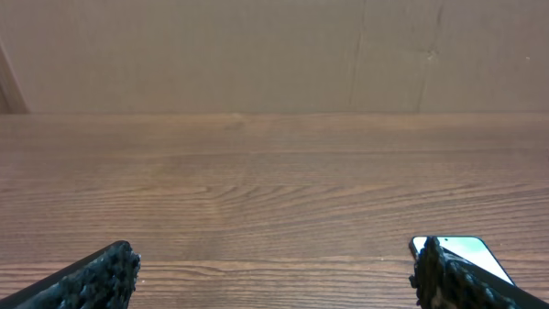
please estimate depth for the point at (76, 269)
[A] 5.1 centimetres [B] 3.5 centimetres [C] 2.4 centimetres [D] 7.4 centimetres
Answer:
[D]
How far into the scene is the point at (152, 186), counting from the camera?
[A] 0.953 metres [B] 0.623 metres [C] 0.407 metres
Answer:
[C]
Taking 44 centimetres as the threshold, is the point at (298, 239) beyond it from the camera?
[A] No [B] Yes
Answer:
[A]
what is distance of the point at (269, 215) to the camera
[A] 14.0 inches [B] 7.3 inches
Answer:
[A]
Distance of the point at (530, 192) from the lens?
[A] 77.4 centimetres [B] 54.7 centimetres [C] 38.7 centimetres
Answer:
[C]
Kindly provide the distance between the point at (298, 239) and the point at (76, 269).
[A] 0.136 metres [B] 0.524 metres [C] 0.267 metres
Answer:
[C]
